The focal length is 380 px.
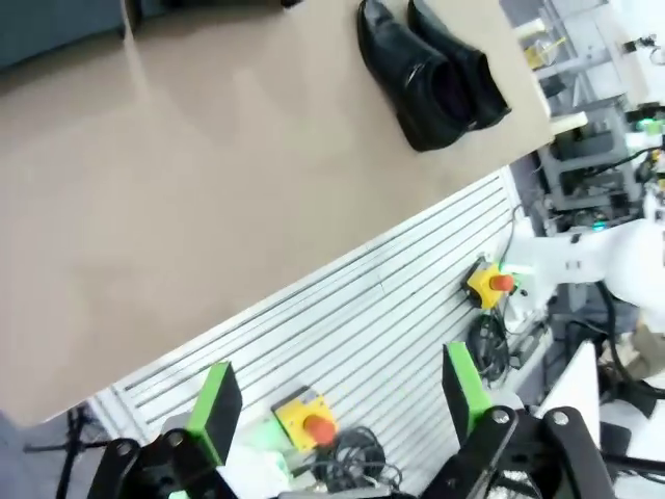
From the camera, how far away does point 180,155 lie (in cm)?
38.6

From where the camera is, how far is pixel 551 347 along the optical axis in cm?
241.5

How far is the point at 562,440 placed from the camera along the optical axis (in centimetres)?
7.6

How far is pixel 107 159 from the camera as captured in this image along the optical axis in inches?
13.48

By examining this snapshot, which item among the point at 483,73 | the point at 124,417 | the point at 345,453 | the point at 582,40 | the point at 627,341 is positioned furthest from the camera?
the point at 582,40

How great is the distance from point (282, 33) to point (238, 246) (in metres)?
0.298

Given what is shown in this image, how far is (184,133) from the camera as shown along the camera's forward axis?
388mm

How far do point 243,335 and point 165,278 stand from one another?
0.691 feet

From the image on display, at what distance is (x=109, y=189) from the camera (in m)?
0.345

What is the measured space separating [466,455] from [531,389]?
8.859 feet

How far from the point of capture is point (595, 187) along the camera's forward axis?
2284 mm

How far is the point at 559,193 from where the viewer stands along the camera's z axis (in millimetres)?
2307

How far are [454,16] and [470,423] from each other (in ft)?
2.669

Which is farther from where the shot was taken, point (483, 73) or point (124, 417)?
point (483, 73)

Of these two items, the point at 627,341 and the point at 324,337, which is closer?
the point at 324,337

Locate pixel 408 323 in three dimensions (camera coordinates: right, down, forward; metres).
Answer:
(0.142, 0.133, 0.732)

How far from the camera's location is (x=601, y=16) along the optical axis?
4.679 ft

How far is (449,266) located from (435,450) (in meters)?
0.428

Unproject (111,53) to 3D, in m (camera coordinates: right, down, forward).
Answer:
(-0.261, -0.235, 0.336)

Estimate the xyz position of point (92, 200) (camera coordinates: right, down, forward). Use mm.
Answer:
(-256, -59, 335)

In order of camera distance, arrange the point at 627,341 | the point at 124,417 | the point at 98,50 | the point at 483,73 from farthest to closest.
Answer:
1. the point at 627,341
2. the point at 483,73
3. the point at 124,417
4. the point at 98,50

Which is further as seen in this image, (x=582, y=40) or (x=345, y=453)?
(x=582, y=40)

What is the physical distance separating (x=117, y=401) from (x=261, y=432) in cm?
23.3
